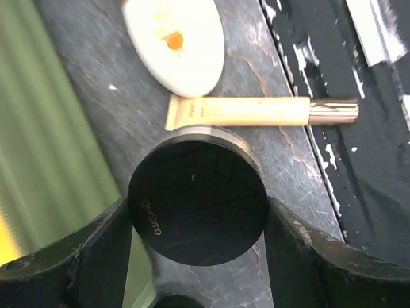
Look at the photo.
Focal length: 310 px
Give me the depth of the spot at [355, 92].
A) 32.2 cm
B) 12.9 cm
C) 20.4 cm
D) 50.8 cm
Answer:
C)
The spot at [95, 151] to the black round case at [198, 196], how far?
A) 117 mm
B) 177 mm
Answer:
A)
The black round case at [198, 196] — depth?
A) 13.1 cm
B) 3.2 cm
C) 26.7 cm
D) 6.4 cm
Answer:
A)
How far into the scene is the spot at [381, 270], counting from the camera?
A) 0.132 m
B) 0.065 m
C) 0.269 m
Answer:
B)
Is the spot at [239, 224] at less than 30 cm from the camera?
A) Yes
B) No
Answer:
A)
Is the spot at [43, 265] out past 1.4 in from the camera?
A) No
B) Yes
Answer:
B)
